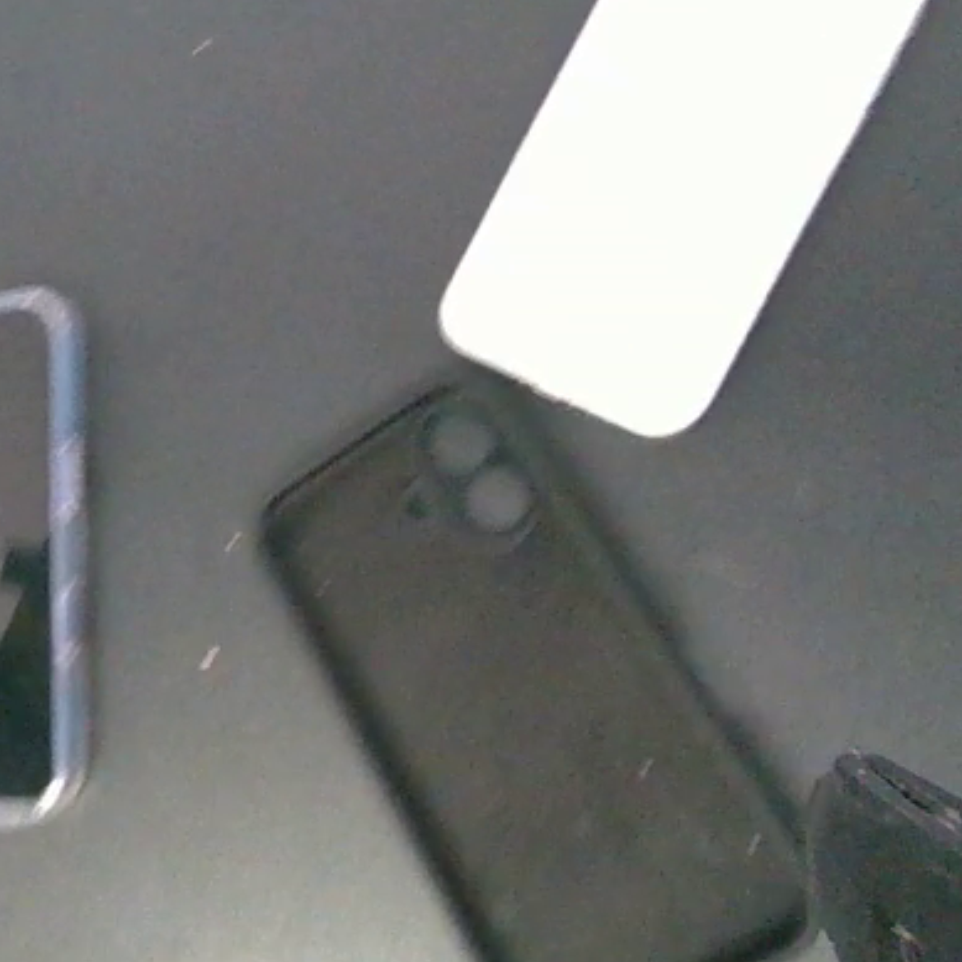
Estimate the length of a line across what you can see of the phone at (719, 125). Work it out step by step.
True size ≈ 7.2 cm
Edge pixels: (572, 47), (828, 183)
Size in pixels = √((828 - 572)² + (183 - 47)²) = 290 px
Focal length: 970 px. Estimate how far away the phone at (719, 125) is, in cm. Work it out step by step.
Distance from the camera = focal length × true size / size in pixels = 970 × 7.2 / 290 = 24.1 cm
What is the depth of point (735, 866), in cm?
21.2
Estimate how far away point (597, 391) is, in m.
0.232
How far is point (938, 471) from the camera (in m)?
0.211
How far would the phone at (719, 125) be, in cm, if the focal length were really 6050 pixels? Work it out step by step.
Distance from the camera = focal length × true size / size in pixels = 6050 × 7.2 / 290 = 150.2 cm
